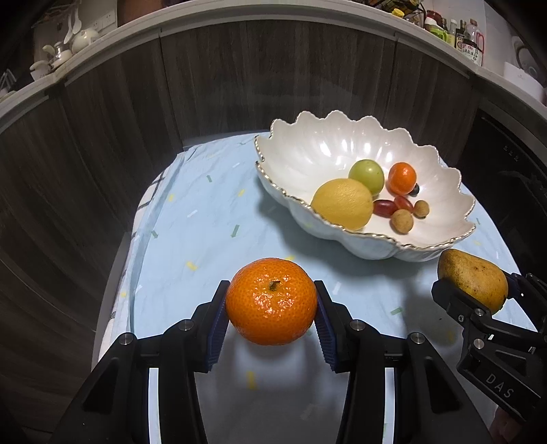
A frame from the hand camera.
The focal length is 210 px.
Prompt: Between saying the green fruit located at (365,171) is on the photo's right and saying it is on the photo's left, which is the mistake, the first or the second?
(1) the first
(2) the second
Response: 2

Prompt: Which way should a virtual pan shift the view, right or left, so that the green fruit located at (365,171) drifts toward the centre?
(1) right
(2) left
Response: 1

